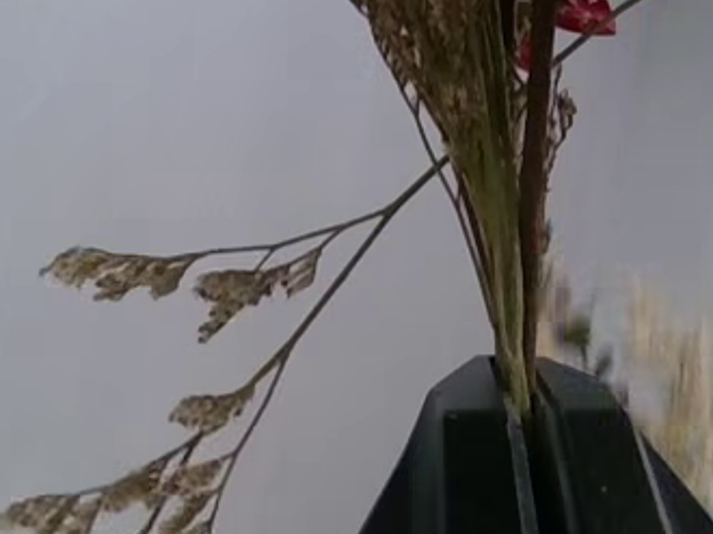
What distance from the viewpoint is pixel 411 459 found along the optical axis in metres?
0.07

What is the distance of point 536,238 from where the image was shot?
0.09m

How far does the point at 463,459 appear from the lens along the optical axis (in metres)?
0.07

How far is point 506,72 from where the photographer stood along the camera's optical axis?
0.09 metres

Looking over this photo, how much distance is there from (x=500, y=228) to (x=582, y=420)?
26 mm

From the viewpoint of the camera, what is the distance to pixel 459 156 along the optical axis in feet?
0.31

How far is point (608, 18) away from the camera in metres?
0.11

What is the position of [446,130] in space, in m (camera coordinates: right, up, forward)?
(0.010, 0.015, 0.096)

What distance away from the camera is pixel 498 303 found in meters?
0.09

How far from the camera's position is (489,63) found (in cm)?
9.2

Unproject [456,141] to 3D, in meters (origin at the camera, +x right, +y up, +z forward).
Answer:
(0.011, 0.014, 0.095)

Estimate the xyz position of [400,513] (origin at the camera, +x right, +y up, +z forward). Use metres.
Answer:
(0.004, -0.020, 0.069)

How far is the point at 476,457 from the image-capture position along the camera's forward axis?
0.07 metres
